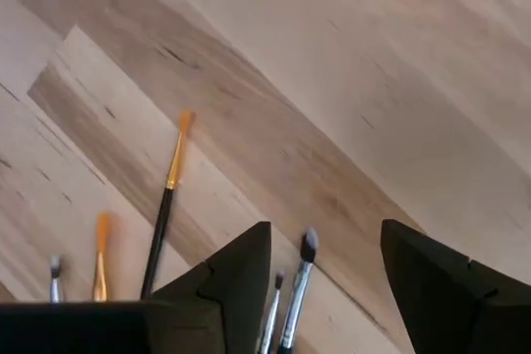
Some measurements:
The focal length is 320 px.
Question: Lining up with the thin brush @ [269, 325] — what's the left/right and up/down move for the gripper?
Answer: 2.4 cm left / 5.8 cm down.

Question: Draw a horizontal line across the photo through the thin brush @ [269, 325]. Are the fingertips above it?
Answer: Yes.

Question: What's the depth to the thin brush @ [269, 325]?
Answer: 14.3 cm.

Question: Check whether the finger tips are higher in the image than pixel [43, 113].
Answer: No.

